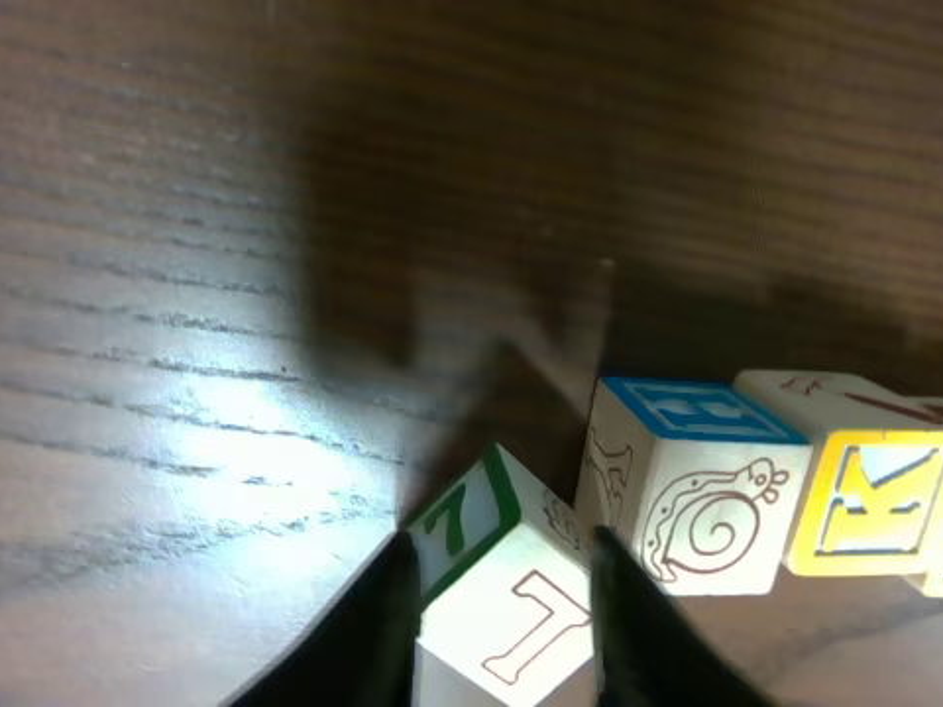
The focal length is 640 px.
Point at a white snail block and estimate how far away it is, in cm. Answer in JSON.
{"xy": [692, 458], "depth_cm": 10.3}
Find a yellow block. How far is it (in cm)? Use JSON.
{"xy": [877, 503], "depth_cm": 11.2}
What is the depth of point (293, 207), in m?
0.11
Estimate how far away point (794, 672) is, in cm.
16.5
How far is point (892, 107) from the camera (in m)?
0.12
